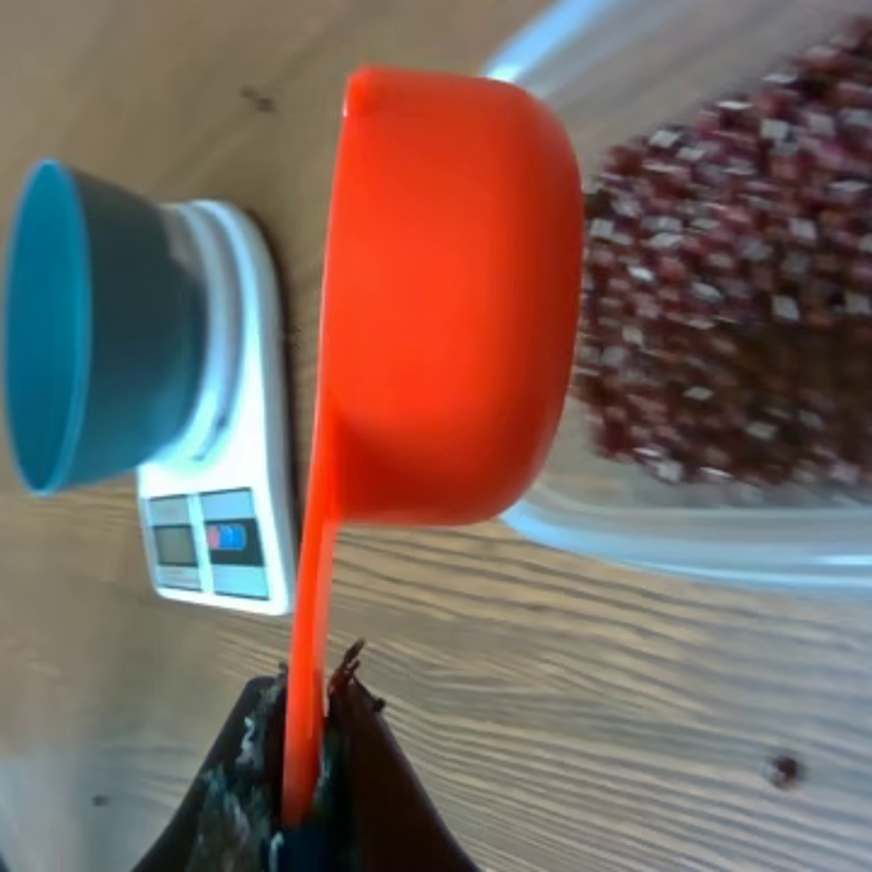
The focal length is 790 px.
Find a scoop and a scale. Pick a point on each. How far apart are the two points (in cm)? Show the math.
Scoop: pixel (459, 219), depth ≈ 8.9 cm
Scale: pixel (216, 497), depth ≈ 41.0 cm
Offset in the image plane ≈ 9.2 cm
Depth offset = 41.0 - 8.9 = 32.1 cm
Total distance = √(offset in the image plane² + depth offset²) = √(9.2² + 32.1²) = 33.4 cm
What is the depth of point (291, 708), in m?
0.08
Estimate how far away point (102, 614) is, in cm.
62.3
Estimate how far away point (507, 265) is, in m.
0.09
